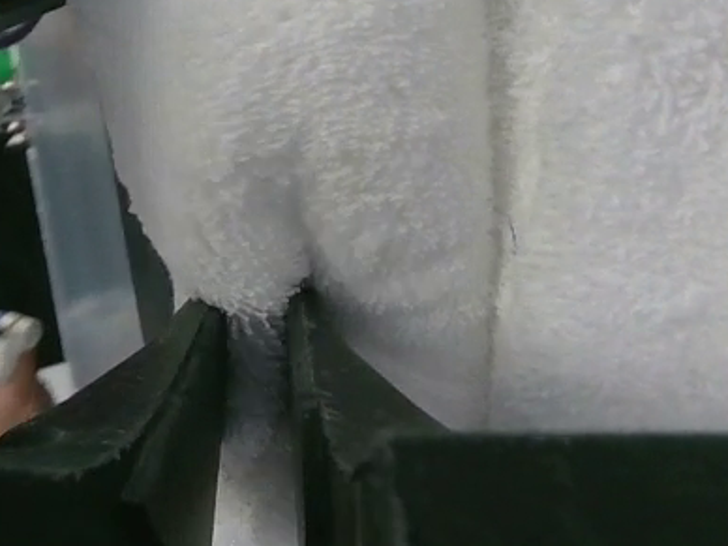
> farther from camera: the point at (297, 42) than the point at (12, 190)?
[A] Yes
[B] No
B
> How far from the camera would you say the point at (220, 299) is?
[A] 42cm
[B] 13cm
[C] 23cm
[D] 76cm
B
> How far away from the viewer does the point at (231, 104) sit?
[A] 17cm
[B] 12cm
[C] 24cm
B
